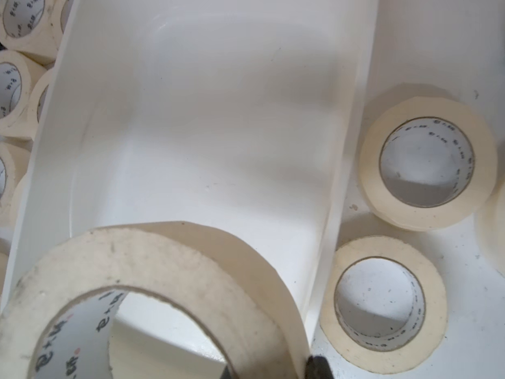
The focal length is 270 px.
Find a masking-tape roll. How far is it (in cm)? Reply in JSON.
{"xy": [430, 124], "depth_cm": 26.8}
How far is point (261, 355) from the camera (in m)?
0.07
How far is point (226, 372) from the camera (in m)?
0.09
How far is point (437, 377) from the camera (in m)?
0.27
